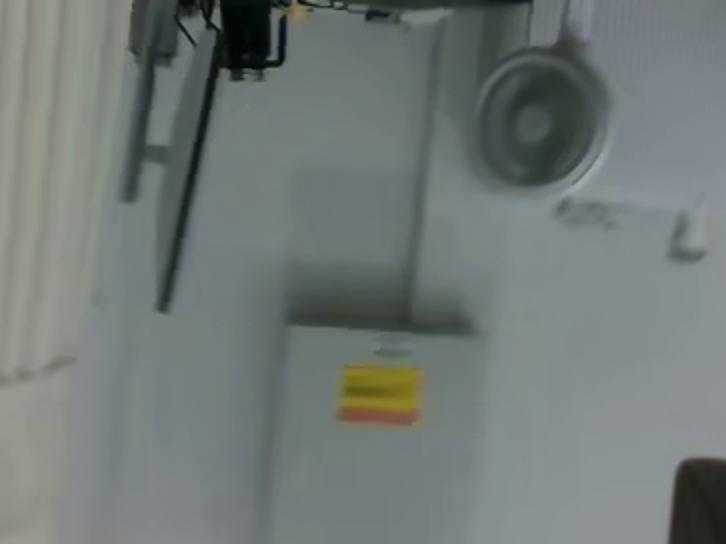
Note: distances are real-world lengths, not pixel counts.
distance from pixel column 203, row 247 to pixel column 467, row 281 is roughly 0.7 m
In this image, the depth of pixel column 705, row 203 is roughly 2.8 m.
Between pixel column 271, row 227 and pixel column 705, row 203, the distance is 1.0 m.
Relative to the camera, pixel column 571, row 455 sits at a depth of 3.2 m.
